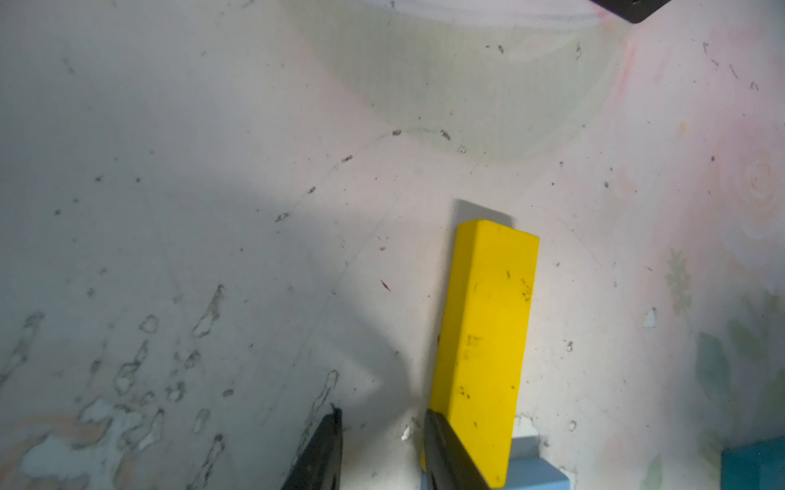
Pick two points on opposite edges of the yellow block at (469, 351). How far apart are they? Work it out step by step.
Physical size ≈ 3.2 cm
Endpoints: (438, 347), (522, 359)
Size in pixels = √((522 − 438)² + (359 − 347)²) = 85 px
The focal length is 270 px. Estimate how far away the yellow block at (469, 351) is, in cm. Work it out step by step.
Distance = focal length × physical size ÷ size in pixels = 270 × 3.2 ÷ 85 = 10.2 cm
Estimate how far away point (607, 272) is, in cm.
13.7
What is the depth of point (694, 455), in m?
0.16
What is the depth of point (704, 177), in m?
0.16
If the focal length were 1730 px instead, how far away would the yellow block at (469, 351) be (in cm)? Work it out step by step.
Distance = focal length × physical size ÷ size in pixels = 1730 × 3.2 ÷ 85 = 65.1 cm
